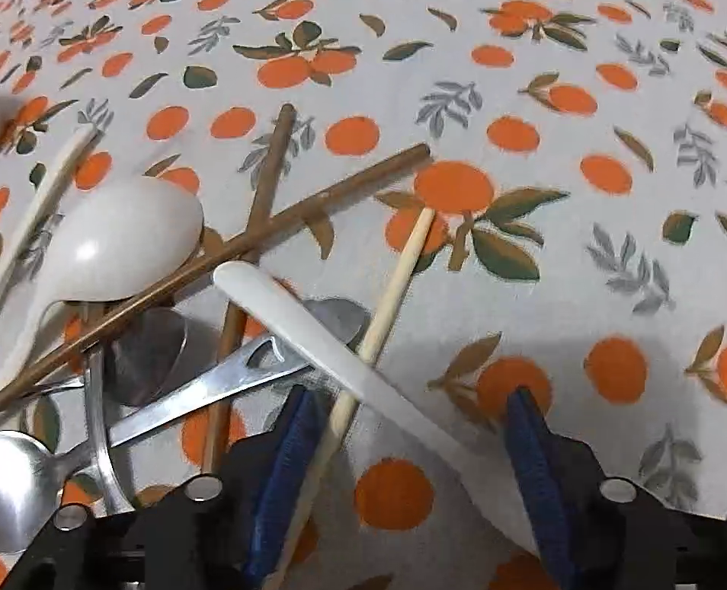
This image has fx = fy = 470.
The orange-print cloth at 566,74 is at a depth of 0.18 m.
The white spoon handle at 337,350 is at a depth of 0.13 m.
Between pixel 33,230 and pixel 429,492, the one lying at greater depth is pixel 33,230.
